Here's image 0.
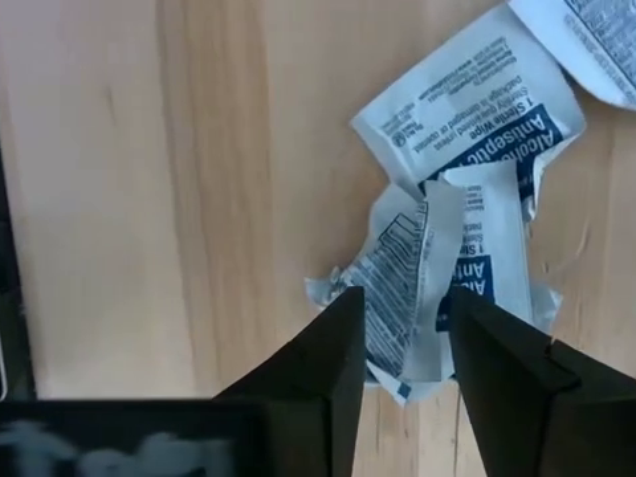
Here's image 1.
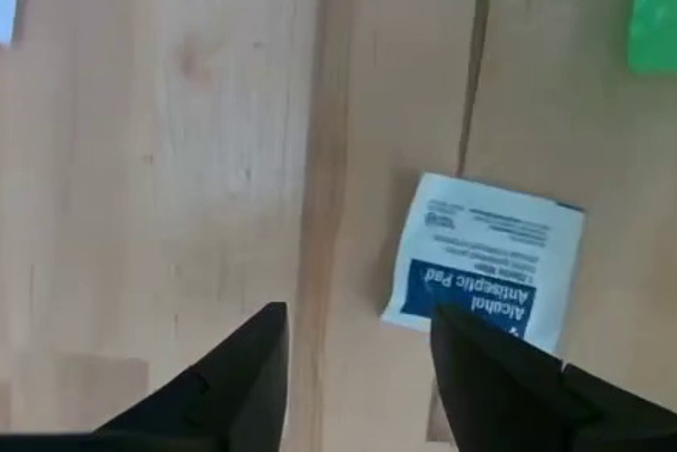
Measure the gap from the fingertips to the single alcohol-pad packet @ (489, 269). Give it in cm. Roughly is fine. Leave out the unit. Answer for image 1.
6
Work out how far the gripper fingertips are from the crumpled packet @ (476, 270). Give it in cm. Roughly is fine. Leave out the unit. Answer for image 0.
2
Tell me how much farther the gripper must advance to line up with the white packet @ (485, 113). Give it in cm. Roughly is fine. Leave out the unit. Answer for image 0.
1
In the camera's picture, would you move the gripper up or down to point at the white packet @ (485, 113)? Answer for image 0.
up
